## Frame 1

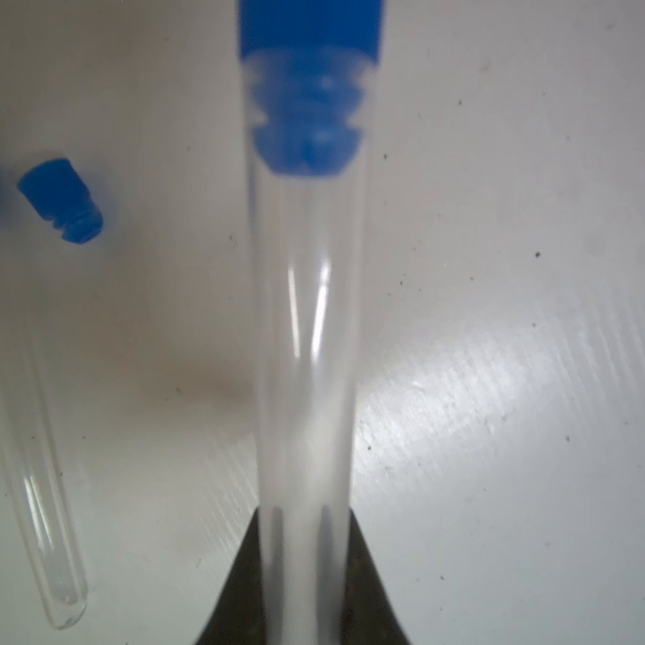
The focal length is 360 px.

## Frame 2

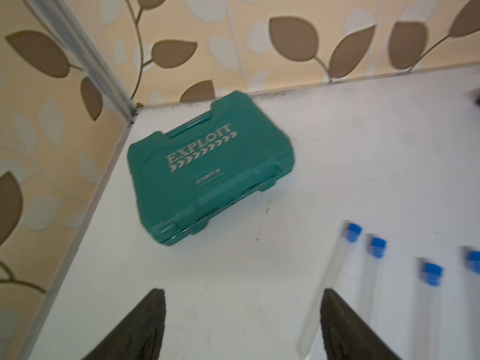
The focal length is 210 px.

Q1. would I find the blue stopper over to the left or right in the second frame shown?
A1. Right.

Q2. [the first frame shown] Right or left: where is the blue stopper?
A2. Left.

